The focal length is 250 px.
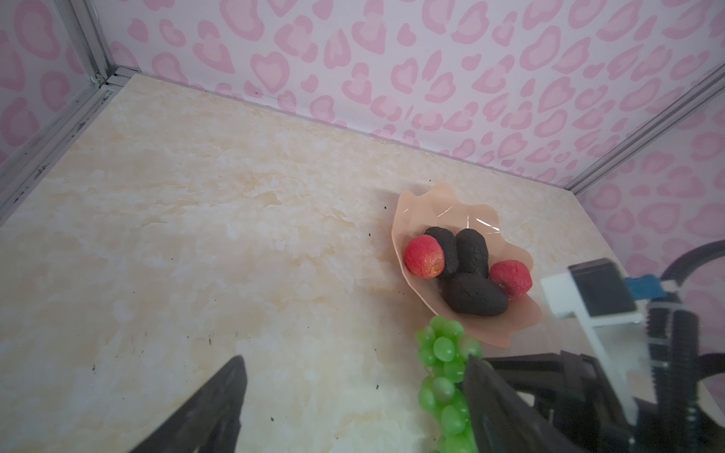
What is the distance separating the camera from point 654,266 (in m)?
0.61

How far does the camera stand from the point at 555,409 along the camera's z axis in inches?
6.80

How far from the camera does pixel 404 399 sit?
30.6cm

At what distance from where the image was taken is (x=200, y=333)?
277 mm

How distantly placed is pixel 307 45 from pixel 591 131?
2.363ft

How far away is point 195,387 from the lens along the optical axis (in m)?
0.25

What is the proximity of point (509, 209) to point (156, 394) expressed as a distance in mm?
687

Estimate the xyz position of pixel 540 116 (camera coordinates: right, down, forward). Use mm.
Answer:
(448, -245, 608)

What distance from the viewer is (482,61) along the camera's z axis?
20.00 inches

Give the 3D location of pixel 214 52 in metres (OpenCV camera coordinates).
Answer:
(-0.259, -0.301, 0.472)

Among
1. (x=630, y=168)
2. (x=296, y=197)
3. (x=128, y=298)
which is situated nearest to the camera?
(x=128, y=298)

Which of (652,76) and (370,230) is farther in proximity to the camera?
(652,76)

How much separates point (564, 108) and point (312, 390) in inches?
29.68

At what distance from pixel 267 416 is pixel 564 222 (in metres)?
0.77

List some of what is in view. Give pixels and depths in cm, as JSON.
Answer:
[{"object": "peach-pink fruit bowl", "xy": [440, 208], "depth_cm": 46.1}]

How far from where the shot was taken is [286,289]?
0.33m

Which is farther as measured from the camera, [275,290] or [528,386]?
[275,290]

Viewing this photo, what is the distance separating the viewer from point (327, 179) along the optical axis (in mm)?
464
